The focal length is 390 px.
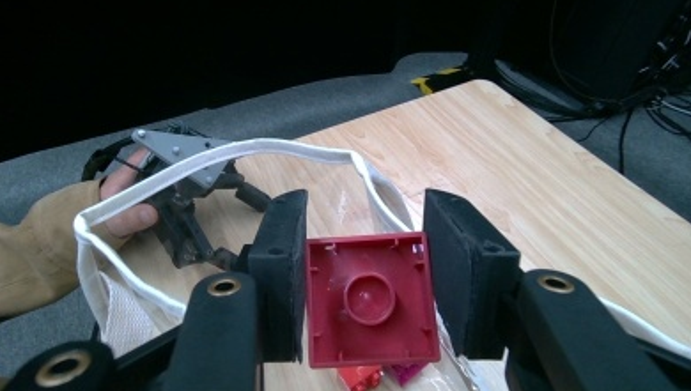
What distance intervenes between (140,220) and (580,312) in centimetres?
34.5

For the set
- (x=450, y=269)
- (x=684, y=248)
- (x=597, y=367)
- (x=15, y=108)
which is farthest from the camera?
(x=15, y=108)

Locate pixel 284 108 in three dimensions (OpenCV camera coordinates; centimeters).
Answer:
(-23.6, -33.4, 147.2)

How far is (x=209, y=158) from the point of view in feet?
0.88

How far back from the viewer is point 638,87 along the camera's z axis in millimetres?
1492

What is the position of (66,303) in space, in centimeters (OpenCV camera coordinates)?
(-78.4, 30.3, 104.9)

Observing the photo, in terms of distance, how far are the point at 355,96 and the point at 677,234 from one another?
1.23 m

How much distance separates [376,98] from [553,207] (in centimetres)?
115.3

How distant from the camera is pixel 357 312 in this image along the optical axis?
3.50 inches

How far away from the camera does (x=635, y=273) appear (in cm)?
39.4

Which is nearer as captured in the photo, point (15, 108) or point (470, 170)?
point (470, 170)

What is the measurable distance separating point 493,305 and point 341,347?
0.04m

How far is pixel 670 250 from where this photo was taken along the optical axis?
1.350ft

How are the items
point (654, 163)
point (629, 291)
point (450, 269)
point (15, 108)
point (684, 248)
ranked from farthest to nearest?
point (654, 163) → point (15, 108) → point (684, 248) → point (629, 291) → point (450, 269)

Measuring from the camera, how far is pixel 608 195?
0.46m

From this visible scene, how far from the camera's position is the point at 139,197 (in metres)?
0.23

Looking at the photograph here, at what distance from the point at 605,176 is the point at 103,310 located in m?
0.54

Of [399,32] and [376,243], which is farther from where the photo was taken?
[399,32]

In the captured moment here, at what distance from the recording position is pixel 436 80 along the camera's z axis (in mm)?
1602

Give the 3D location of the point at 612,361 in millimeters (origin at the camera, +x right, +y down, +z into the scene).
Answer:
(35, 22, 52)

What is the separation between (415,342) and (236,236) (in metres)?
0.36

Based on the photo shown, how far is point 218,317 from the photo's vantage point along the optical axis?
0.06 m
